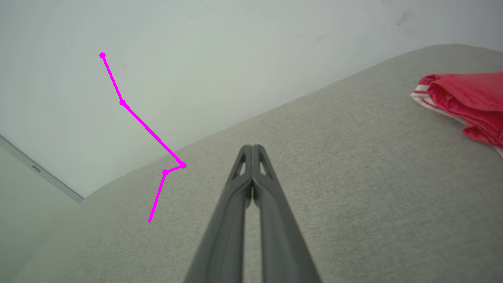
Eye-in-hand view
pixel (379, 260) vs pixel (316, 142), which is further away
pixel (316, 142)

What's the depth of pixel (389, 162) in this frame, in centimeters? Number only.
19.9

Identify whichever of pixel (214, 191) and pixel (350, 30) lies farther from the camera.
pixel (350, 30)

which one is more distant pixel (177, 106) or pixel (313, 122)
pixel (177, 106)

